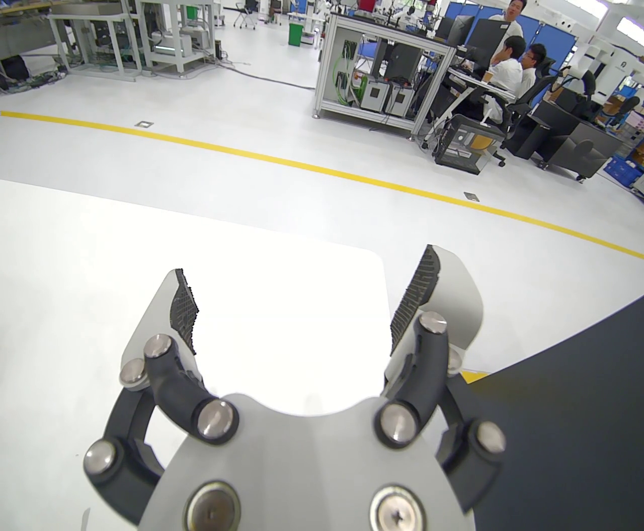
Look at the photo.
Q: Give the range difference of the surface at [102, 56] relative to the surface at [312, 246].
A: It's 2.42 m deeper.
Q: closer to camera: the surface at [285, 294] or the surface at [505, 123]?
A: I'd say the surface at [285, 294].
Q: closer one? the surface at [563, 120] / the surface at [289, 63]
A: The surface at [563, 120] sits closer.
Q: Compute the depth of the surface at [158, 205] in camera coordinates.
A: I'd estimate 1.40 m.
